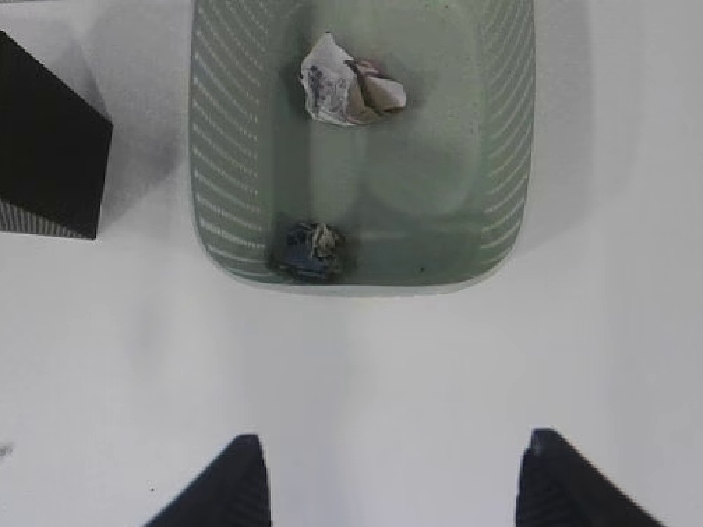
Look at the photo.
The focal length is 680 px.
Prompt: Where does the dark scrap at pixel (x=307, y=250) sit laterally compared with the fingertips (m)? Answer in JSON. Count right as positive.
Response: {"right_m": -0.039}

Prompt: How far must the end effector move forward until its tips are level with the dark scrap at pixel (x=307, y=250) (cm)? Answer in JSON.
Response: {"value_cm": 25.5}

